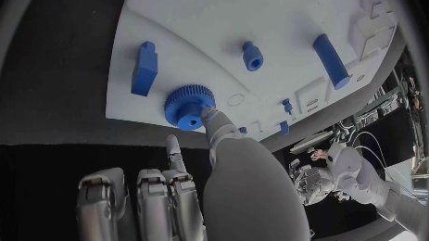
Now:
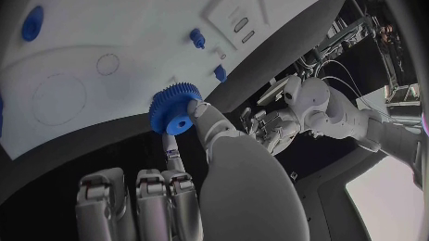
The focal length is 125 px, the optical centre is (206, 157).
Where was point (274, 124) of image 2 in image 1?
[315, 179]
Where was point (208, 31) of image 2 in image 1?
[293, 101]
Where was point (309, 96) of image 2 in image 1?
[345, 163]
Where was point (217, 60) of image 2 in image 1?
[286, 118]
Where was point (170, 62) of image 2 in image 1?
[263, 112]
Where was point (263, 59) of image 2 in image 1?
[312, 121]
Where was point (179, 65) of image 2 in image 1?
[266, 115]
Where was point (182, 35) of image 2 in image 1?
[280, 100]
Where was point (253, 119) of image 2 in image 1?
[301, 170]
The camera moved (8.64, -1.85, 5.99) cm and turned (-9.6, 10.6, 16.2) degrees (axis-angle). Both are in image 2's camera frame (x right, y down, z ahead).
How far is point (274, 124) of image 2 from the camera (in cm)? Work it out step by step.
In image 1: (315, 179)
Lens distortion: too large to triangulate
Estimated depth ≈ 28.7 cm
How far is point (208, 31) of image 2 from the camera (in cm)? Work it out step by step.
In image 1: (293, 101)
Lens distortion: too large to triangulate
Estimated depth ≈ 13.0 cm
